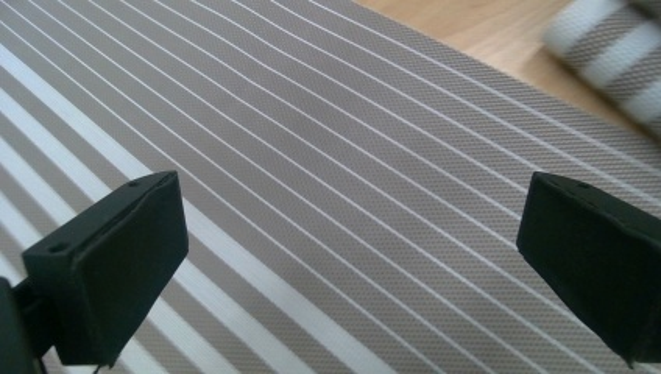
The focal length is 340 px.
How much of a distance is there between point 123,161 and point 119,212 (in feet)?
0.508

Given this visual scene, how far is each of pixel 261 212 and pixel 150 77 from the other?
4.68 inches

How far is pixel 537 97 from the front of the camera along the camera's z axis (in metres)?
0.169

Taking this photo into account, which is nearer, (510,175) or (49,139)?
(510,175)

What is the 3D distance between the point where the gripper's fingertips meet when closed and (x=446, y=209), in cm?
6.8

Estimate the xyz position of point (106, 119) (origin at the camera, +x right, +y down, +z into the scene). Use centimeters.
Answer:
(-13.9, -4.2, 20.9)

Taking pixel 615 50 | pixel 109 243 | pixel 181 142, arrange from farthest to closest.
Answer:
pixel 181 142 → pixel 615 50 → pixel 109 243

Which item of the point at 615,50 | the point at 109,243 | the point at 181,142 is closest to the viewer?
the point at 109,243

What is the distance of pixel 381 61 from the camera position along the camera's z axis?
18.8 centimetres

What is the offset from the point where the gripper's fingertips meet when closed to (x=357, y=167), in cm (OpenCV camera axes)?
(0.4, -1.2, 6.3)

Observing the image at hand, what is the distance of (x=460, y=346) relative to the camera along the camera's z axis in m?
0.146

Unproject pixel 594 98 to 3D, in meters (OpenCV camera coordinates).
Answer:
(0.129, -0.043, 0.164)

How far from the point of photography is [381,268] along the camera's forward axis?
159 mm

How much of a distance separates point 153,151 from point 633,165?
0.246 m

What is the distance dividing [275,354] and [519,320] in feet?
0.361

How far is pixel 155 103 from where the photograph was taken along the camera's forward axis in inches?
8.11

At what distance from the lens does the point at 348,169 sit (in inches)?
6.89

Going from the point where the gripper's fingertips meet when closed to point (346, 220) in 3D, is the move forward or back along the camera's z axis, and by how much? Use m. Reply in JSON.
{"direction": "forward", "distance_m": 0.057}

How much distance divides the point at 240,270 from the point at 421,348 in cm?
9.3

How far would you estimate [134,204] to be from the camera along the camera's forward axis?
0.072 meters

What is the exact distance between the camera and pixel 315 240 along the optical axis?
168mm

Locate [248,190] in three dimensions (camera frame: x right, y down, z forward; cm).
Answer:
(-4.4, 0.2, 18.1)

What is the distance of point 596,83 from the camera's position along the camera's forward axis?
0.503 ft

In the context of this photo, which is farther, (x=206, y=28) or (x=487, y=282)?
(x=206, y=28)

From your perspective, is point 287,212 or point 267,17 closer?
point 287,212

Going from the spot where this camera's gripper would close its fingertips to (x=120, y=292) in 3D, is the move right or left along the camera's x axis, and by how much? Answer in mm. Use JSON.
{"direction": "left", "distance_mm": 51}

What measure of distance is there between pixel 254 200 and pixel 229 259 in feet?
0.107
